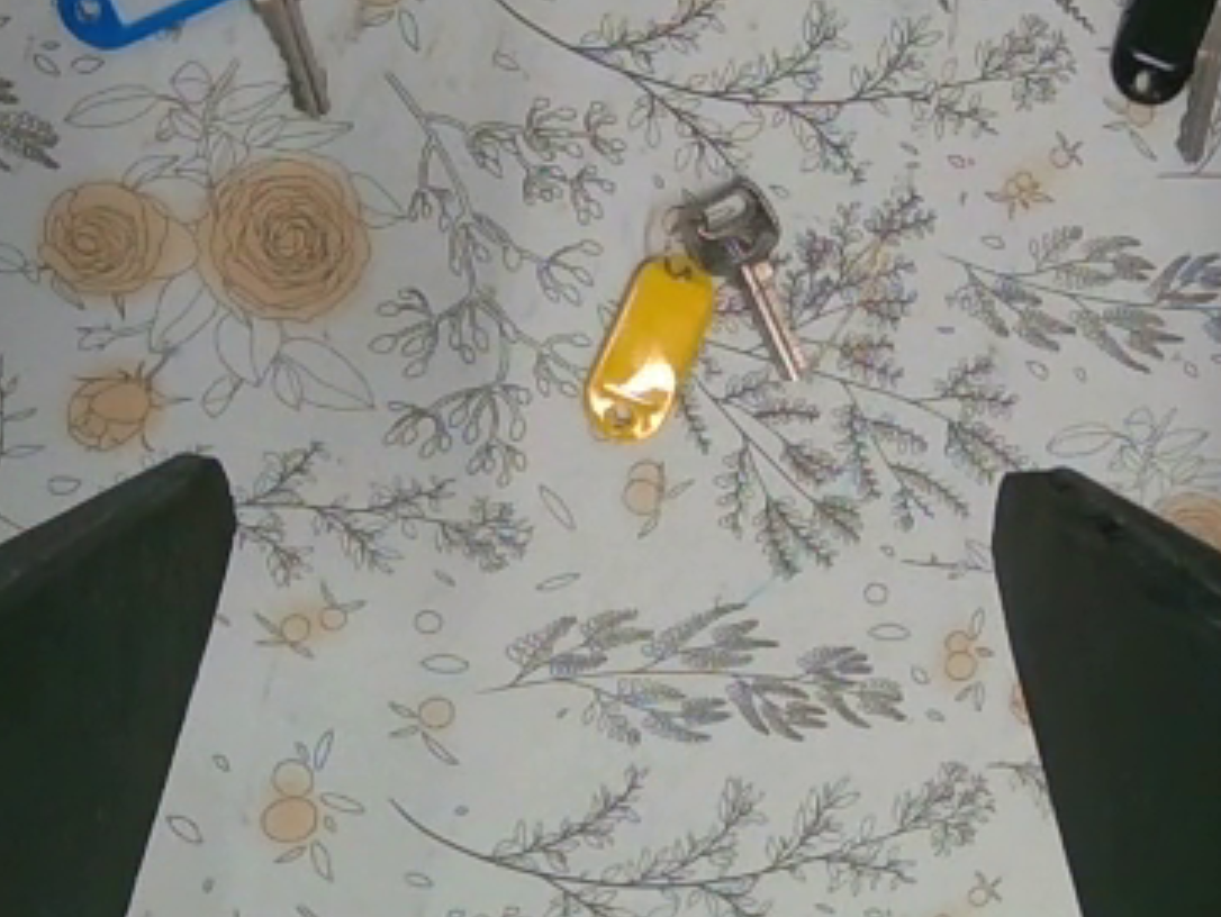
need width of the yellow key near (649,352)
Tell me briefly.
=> Approximately 0.021 metres.
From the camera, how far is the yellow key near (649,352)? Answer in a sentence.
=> The yellow key near (649,352) sits about 0.327 metres away.
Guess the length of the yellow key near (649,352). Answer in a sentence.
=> That's around 0.047 metres.
